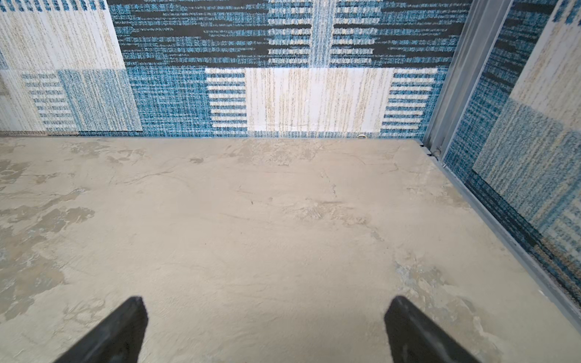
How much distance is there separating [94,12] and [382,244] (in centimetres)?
52.2

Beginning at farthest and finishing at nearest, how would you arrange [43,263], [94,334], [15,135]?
[15,135] > [43,263] > [94,334]

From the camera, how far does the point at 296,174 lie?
37.0 centimetres

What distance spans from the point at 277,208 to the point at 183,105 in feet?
0.930

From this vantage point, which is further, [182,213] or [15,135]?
[15,135]

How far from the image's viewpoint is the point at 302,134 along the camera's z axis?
49.2 cm

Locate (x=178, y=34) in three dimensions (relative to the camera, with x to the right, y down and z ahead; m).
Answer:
(-0.184, -0.226, 0.386)

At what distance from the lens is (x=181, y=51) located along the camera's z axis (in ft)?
1.312

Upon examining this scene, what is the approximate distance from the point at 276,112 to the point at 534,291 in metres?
0.391

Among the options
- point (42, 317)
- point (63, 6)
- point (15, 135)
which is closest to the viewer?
point (42, 317)

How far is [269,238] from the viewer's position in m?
0.277

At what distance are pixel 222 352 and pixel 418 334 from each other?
16.3 cm

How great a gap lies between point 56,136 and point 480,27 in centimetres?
76.4

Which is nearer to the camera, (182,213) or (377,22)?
(182,213)

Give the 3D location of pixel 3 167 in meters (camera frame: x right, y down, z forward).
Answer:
(-0.447, -0.020, 0.346)

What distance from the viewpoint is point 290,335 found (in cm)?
20.6

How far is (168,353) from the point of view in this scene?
18.8 centimetres

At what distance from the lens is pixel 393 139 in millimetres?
458

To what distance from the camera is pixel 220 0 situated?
1.198 ft

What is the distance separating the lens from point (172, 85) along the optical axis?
0.429 metres

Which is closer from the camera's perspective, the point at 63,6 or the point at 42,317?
the point at 42,317

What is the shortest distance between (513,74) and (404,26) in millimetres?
156

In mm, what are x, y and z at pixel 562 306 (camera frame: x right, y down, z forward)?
(234, 101, 246)
